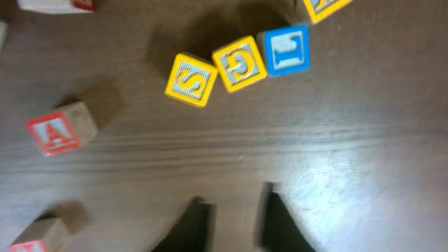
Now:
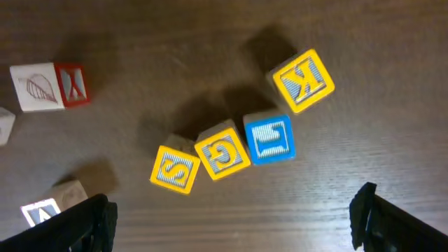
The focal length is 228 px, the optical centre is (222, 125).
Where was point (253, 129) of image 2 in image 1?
[272, 38]
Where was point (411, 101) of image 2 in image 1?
[414, 25]
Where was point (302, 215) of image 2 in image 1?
[304, 137]
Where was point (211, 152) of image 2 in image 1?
[229, 63]
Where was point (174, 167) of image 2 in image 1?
[191, 78]
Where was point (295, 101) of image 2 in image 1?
[315, 9]
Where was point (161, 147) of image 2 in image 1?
[178, 56]
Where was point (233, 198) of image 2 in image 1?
[241, 120]
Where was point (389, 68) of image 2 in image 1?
out of view
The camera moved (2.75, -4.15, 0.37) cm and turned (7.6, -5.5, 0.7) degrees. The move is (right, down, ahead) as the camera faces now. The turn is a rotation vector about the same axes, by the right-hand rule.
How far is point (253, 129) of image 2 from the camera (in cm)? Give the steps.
In image 1: (272, 38)
Lens distortion: small
With the camera's turn undone = (272, 38) rotated by (-7.6, 5.5, -0.7) degrees = (292, 69)
Disparity in y = 69 − 129 = -60 px
Pixels from centre = 69 − 125 = -56 px
Depth = (focal length × move down − pixels from centre × move ahead) / disparity = (228 × (-4.15) − (-56) × 0.37) / (-60) = (-946.2 − (-20.72)) / (-60) = -925.48 / (-60) = 15.4 cm
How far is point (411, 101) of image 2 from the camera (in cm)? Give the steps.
In image 1: (414, 25)
Lens distortion: small
With the camera's turn undone = (414, 25) rotated by (-7.6, 5.5, -0.7) degrees = (442, 50)
Disparity in y = 50 − 101 = -51 px
Pixels from centre = 50 − 125 = -75 px
Depth = (focal length × move down − pixels from centre × move ahead) / disparity = (228 × (-4.15) − (-75) × 0.37) / (-51) = (-946.2 − (-27.75)) / (-51) = -918.45 / (-51) = 18.0 cm
